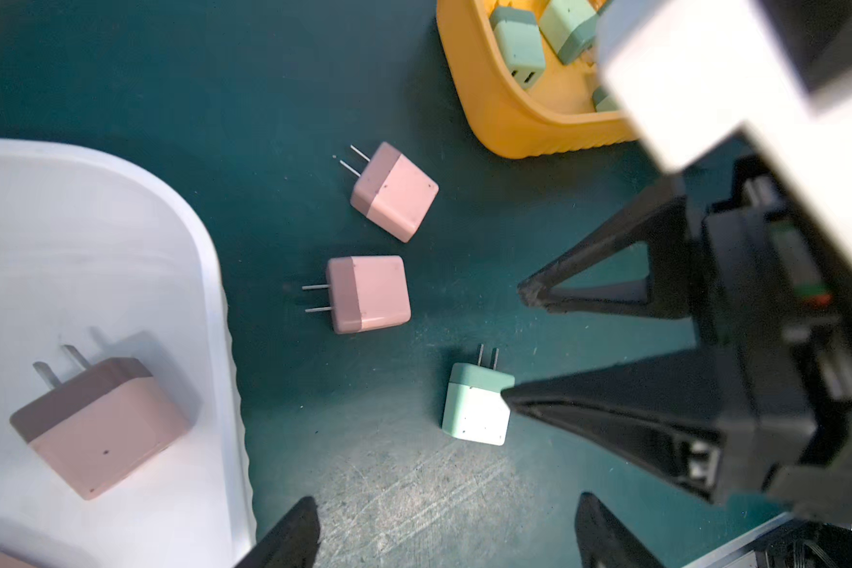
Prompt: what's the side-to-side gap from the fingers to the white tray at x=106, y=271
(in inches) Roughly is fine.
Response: Roughly 7 in to the left for the white tray at x=106, y=271.

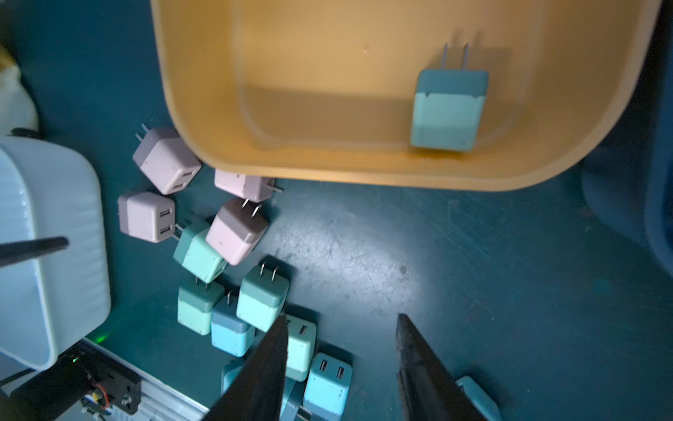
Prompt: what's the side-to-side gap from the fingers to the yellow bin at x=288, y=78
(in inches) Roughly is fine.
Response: Roughly 2 in to the left for the yellow bin at x=288, y=78.

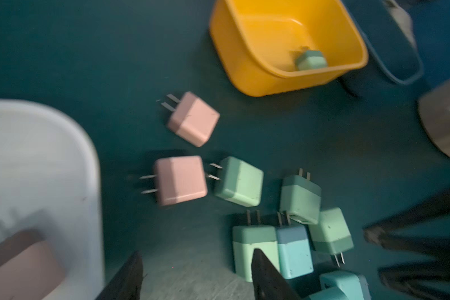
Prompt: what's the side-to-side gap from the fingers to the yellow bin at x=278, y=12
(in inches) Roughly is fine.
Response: Roughly 6 in to the right for the yellow bin at x=278, y=12.

